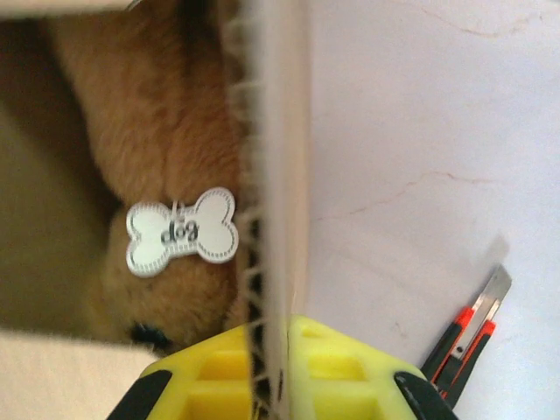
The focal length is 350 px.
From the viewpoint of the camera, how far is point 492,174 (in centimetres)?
34.8

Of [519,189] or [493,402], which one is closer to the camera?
[493,402]

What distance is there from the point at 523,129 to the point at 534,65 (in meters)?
0.075

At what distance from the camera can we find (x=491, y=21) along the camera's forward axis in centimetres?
38.2

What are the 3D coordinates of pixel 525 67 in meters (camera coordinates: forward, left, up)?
(0.366, -0.265, 0.153)

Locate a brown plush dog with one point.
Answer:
(157, 131)

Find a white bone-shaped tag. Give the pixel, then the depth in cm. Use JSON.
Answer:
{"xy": [181, 230], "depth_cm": 16.3}

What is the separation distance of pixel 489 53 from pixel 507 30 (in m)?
0.035

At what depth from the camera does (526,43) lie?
0.371 m

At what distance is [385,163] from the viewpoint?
367mm

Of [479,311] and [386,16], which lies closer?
[479,311]

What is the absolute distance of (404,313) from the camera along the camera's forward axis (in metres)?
0.334

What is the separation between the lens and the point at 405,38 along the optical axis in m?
0.393

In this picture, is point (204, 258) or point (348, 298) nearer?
point (204, 258)

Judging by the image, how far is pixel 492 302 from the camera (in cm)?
32.1

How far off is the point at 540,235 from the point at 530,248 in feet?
0.053

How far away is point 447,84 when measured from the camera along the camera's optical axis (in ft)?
1.228

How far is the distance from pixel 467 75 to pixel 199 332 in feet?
1.261

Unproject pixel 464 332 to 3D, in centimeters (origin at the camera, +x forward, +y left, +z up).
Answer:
(31.8, -17.3, -11.5)
